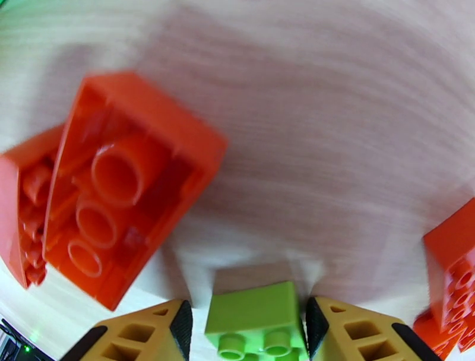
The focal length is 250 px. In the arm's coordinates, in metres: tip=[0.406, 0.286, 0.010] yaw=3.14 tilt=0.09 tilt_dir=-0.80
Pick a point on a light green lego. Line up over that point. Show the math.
Light green lego: pixel (253, 325)
Spot straight below the gripper: (251, 310)
Gap right in the picture ≈ 0.001 m
Gap up in the picture ≈ 0.011 m (measured parallel to the ground, though from here the point appears below the landing spot)
Picture right, in the arm's axes = (cos(yaw), sin(yaw)) = (cos(3.14), sin(3.14)) = (-1.000, 0.002)
Picture up, in the arm's axes = (-sin(yaw), cos(yaw)) = (-0.002, -1.000)
Move = gap right × picture right + gap up × picture up = 0.001 × (-1.000, 0.002) + 0.011 × (-0.002, -1.000) = (-0.001, -0.011) m
New position = tip + move = (0.406, 0.286) + (-0.001, -0.011) = (0.405, 0.275) m
Length of the move = √((-0.001)² + (-0.011)²) = 0.011 m
Lined up already (within 0.02 m)? 0.011 < 0.02, so yes
